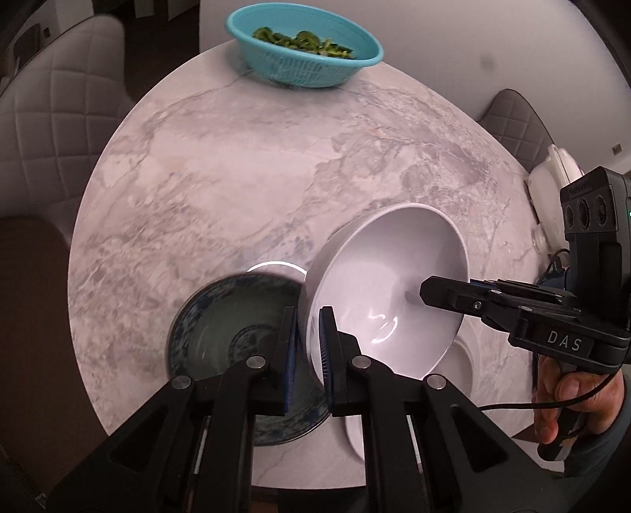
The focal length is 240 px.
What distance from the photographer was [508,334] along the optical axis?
0.326m

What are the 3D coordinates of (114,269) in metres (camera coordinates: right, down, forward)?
(-0.202, 0.015, 0.196)

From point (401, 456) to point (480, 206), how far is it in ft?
1.549

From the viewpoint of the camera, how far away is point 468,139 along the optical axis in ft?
1.415

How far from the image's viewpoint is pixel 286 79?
0.932 ft

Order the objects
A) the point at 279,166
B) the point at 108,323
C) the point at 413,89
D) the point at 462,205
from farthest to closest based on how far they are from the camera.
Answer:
the point at 413,89 > the point at 462,205 > the point at 279,166 > the point at 108,323

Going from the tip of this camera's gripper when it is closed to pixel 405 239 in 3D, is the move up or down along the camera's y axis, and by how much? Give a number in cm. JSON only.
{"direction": "up", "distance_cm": 4.4}

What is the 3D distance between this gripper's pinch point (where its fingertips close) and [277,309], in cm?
6.4

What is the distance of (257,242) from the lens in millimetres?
246

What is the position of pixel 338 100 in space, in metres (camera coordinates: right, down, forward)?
(0.048, -0.247, 0.334)

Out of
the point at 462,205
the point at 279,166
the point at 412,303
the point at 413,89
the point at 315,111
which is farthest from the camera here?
the point at 413,89

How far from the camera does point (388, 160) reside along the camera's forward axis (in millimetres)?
326

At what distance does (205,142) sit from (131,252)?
15.5 centimetres

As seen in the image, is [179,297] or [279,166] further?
[279,166]

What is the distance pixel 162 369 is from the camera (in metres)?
0.189

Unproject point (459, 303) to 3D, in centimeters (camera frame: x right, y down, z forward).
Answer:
(8.9, 2.8, 12.3)

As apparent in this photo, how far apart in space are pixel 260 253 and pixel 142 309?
0.136 meters

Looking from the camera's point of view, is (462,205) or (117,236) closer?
(117,236)

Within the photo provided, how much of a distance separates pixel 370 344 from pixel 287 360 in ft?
0.301

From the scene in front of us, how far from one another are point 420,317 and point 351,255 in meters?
0.068

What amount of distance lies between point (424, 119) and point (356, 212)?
297 mm

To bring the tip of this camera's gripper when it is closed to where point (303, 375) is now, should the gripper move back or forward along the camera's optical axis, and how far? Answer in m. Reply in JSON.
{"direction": "forward", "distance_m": 0.038}

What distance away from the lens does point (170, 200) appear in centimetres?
23.0

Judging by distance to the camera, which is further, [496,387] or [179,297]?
[496,387]

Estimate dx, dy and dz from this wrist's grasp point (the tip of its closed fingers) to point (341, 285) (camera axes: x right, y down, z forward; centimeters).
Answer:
(2.0, -1.7, 1.3)

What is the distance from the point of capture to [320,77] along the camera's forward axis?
0.281 meters

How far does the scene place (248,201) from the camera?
0.254 metres
